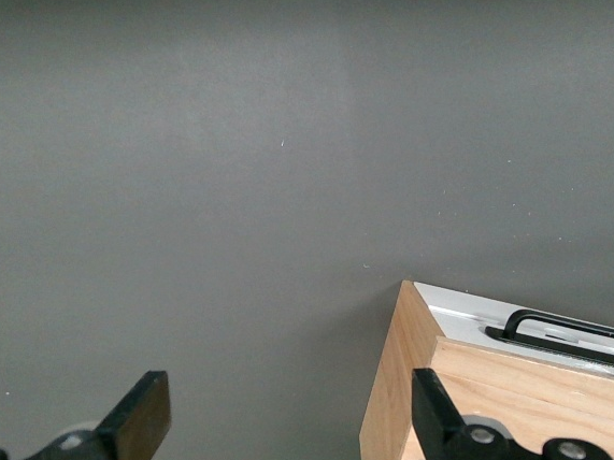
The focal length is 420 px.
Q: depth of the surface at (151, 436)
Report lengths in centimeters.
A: about 13.6 cm
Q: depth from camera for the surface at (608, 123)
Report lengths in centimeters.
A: about 53.9 cm
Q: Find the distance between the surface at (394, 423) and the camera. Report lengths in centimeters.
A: about 45.3 cm
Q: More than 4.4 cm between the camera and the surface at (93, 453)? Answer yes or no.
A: yes
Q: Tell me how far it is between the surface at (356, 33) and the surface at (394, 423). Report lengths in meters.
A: about 0.480 m
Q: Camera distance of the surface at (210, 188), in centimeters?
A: about 58.6 cm
